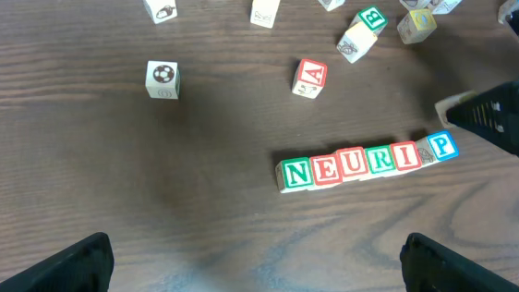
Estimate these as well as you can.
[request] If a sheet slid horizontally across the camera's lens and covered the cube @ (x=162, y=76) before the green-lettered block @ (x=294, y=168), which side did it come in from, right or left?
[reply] left
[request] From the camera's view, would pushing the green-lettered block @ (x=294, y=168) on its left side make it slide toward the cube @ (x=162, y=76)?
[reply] no
